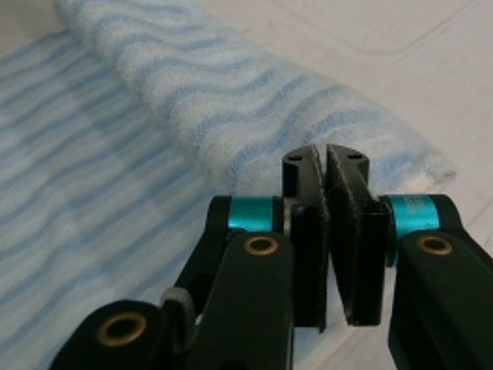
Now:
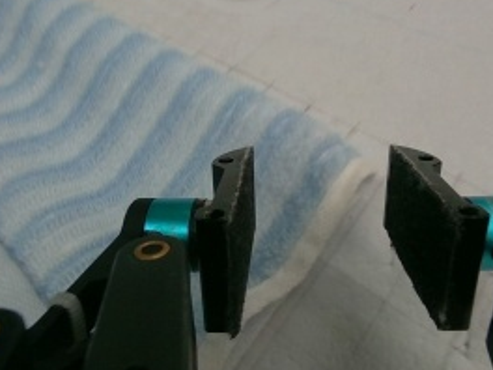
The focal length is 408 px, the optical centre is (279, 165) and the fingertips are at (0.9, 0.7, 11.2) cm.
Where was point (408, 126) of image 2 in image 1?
out of view
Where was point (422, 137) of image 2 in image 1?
out of view
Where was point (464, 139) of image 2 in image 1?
out of view
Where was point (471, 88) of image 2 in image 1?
out of view
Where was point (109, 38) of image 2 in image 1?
[266, 66]
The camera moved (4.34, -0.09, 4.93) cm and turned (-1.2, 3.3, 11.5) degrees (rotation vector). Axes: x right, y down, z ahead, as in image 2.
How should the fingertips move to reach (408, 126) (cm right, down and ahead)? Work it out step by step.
In image 1: out of view, so can't triangulate
Depth by eye ~ 14.4 cm
Right of the camera = (x - centre x) * depth / focal length = (408 - 279) * 14.4 / 408 = 4.6 cm
Down from the camera = (y - centre y) * depth / focal length = (126 - 165) * 14.4 / 408 = -1.4 cm
Offset = (right, down, depth) - fingertips = (4.6, -1.4, 14.4) - (0.9, 0.7, 11.2) = (3.7, -2.1, 3.2) cm
If I closed now, would that point be between the fingertips? no
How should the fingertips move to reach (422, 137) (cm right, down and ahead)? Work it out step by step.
In image 1: out of view, so can't triangulate
Depth by eye ~ 14.0 cm
Right of the camera = (x - centre x) * depth / focal length = (422 - 279) * 14.0 / 408 = 4.9 cm
Down from the camera = (y - centre y) * depth / focal length = (137 - 165) * 14.0 / 408 = -1.0 cm
Offset = (right, down, depth) - fingertips = (4.9, -1.0, 14.0) - (0.9, 0.7, 11.2) = (4.0, -1.7, 2.8) cm
If I closed now, would that point be between the fingertips? no
